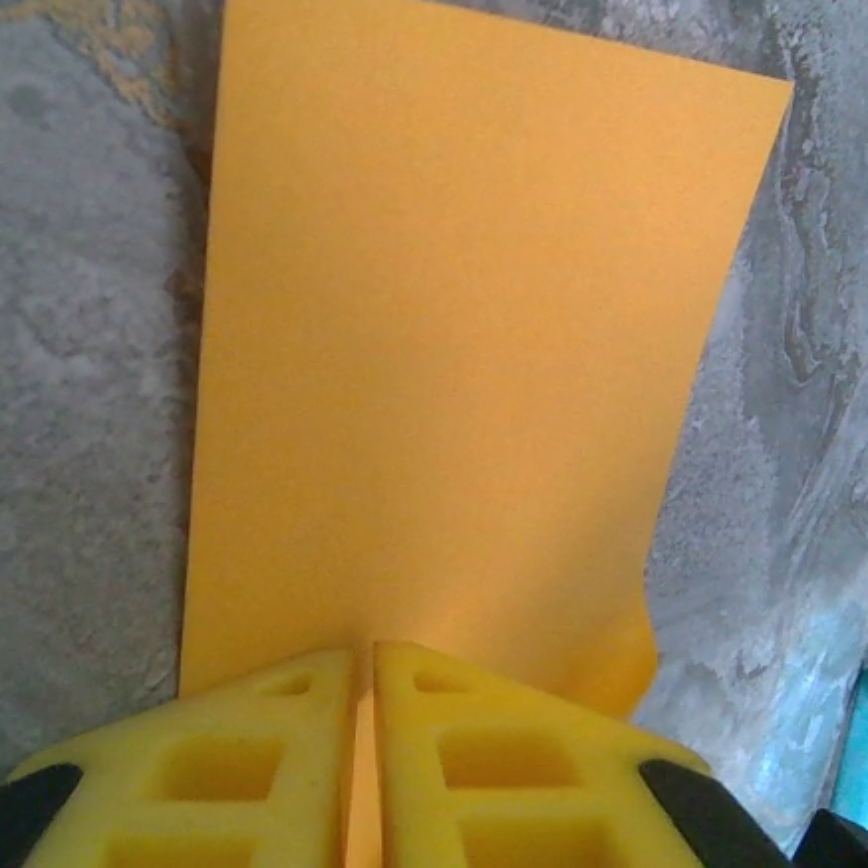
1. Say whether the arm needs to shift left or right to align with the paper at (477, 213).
Right, as far as I can tell.
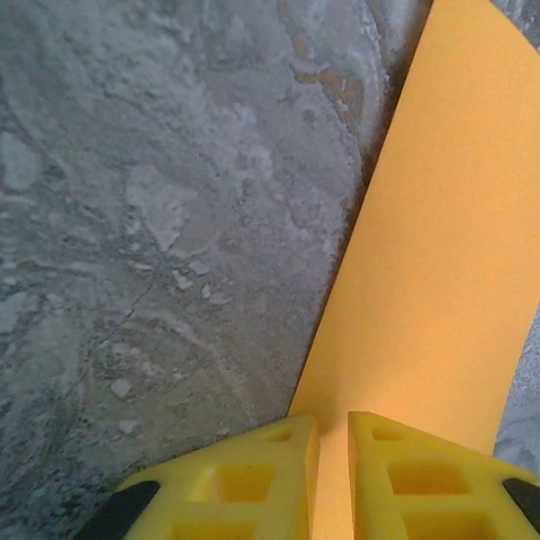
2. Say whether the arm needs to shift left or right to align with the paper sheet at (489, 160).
Right, as far as I can tell.
